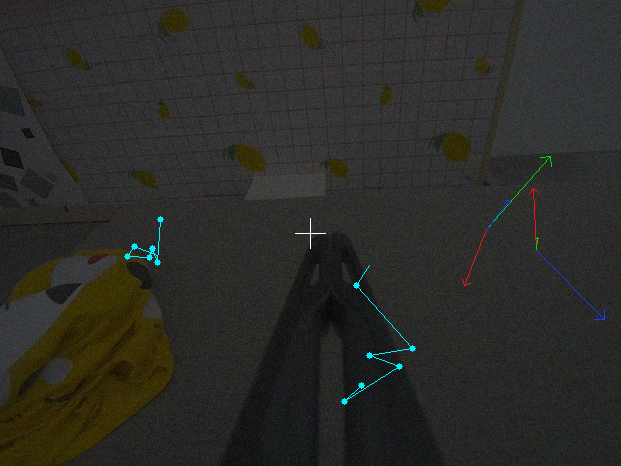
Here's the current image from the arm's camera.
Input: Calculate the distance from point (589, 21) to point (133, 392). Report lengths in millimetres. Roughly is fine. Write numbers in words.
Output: One thousand three hundred eleven millimetres.
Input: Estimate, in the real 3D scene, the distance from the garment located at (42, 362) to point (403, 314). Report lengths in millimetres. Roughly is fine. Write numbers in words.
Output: Two hundred fifty-one millimetres.
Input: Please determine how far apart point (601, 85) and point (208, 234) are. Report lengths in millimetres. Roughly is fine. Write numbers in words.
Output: One thousand two hundred sixty-two millimetres.
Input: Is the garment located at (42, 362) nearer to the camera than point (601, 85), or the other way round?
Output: The garment located at (42, 362).
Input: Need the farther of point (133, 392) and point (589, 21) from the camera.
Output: Point (589, 21).
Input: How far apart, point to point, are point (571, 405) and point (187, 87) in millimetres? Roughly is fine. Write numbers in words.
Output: Nine hundred twenty-six millimetres.
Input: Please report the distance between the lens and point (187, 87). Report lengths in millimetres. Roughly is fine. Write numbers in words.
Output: Eight hundred ten millimetres.
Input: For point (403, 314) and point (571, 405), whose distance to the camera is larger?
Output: Point (403, 314).
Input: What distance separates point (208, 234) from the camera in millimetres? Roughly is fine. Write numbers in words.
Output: Three hundred eighty-four millimetres.
